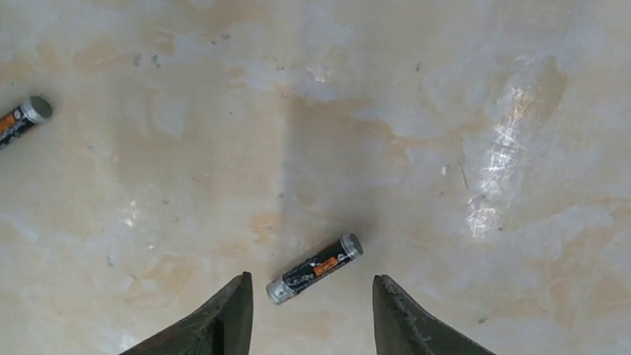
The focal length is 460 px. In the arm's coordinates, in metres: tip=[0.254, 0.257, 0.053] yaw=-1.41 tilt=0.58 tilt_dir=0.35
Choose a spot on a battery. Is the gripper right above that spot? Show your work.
Battery: pixel (314, 268)
Going straight down, the gripper lands at: (323, 249)
Error right in the image ≈ -0.003 m
Error up in the image ≈ -0.008 m
Image right, in the arm's axes = (cos(yaw), sin(yaw)) = (cos(-1.41), sin(-1.41)) = (0.160, -0.987)
Image up, in the arm's axes = (-sin(yaw), cos(yaw)) = (0.987, 0.160)
Move = error right · image right + error up · image up = -0.003 · (0.160, -0.987) + (-0.008) · (0.987, 0.160) = (-0.008, 0.002) m
New position = tip + move = (0.254, 0.257) + (-0.008, 0.002) = (0.246, 0.259) m
Distance to move = √((-0.008)² + 0.002²) = 0.008 m
Lined up (within 0.02 m)? 0.008 < 0.02, so yes
